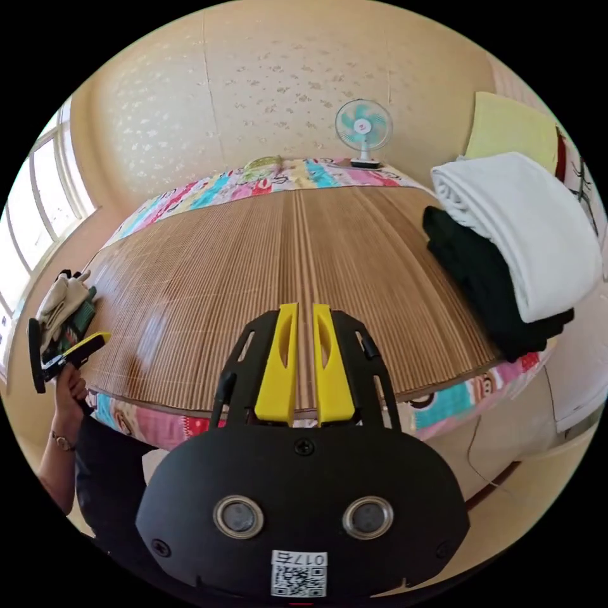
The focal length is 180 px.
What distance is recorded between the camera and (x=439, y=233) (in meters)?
0.376

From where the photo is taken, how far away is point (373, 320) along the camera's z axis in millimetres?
338

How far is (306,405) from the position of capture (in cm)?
24.9

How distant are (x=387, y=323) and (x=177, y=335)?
0.448 meters

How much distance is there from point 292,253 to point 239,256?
0.157m

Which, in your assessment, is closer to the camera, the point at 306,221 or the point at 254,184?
the point at 306,221

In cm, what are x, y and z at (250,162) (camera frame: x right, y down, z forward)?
(-45.6, -121.6, 113.0)

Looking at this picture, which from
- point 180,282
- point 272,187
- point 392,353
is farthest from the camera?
point 272,187

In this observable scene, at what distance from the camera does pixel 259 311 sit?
0.365 metres

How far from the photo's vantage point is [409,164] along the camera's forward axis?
1.087 meters

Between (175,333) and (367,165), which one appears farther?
(367,165)

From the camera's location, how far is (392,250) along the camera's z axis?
1.514 ft

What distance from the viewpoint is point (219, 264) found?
1.547 feet

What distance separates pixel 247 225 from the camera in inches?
23.57

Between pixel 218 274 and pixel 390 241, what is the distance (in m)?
0.511

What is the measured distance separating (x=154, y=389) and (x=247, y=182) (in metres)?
1.259

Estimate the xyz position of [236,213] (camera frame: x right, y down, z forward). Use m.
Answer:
(-0.304, -0.425, 0.681)

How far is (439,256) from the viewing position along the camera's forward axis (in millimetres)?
408

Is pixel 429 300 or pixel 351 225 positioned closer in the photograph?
pixel 429 300

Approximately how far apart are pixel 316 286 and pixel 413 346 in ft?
0.783

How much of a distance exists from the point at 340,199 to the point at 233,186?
0.796 metres

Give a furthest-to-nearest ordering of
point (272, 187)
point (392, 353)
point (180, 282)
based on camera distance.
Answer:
point (272, 187) > point (180, 282) > point (392, 353)

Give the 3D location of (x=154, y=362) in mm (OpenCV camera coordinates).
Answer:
(-330, 113, 295)
